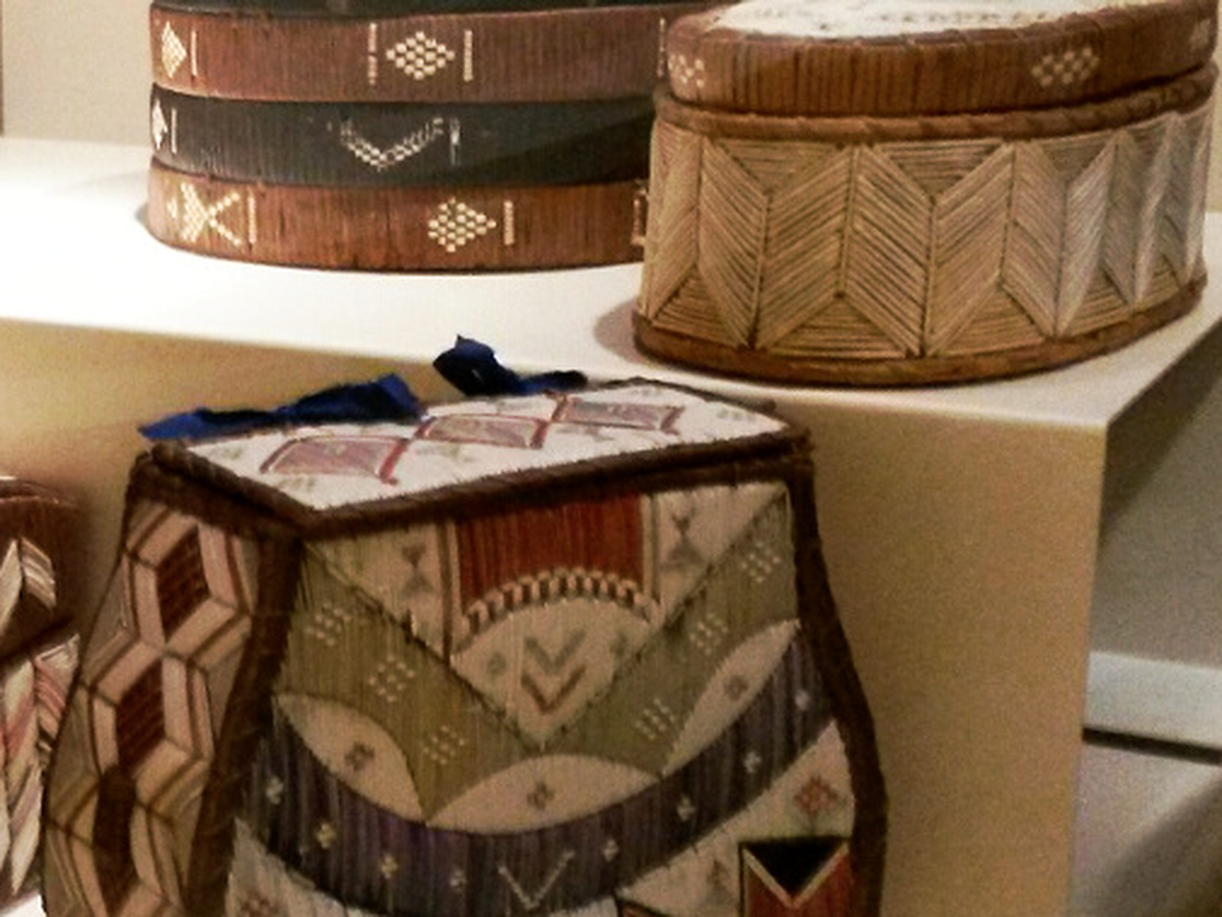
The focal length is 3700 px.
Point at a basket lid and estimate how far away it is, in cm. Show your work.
Pixel: (475, 448)
Edge pixels: (165, 463), (790, 424)
Apparent span = √((790 - 165)² + (463 - 424)²) = 626 px
Physical span ≈ 16.1 cm
Depth = focal length · physical span / apparent span = 3700 · 16.1 / 626 = 95.2 cm
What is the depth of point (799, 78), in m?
1.01
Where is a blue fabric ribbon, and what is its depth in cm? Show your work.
Pixel: (366, 400)
Edge pixels: (143, 434), (574, 371)
Apparent span = √((574 - 143)² + (434 - 371)²) = 436 px
Physical span ≈ 11.6 cm
Depth = focal length · physical span / apparent span = 3700 · 11.6 / 436 = 98.4 cm
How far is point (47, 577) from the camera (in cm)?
114.0
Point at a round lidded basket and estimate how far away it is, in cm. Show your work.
Pixel: (930, 175)
Edge pixels: (649, 238), (1211, 117)
Apparent span = √((1211 - 649)² + (238 - 117)²) = 575 px
Physical span ≈ 15.8 cm
Depth = focal length · physical span / apparent span = 3700 · 15.8 / 575 = 101.7 cm
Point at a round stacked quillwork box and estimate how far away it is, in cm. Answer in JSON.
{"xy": [427, 27], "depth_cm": 116.4}
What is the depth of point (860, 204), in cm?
100.9
